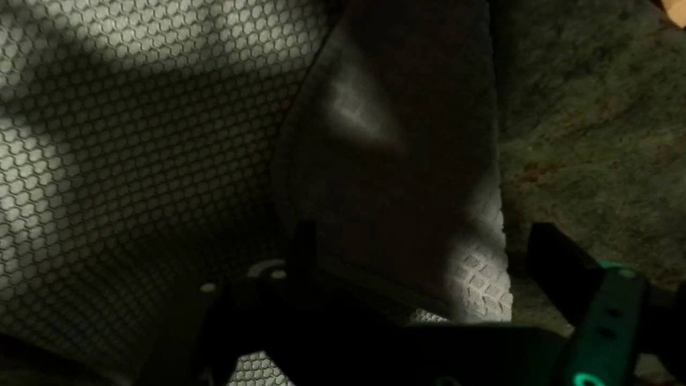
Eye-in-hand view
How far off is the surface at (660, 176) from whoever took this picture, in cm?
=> 29.5 centimetres
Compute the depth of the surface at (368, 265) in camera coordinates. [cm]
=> 24.5 centimetres
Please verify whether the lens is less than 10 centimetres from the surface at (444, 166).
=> no
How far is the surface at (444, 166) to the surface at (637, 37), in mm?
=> 152 millimetres
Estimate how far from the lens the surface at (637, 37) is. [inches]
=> 9.9 inches
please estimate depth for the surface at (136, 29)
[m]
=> 0.192 metres
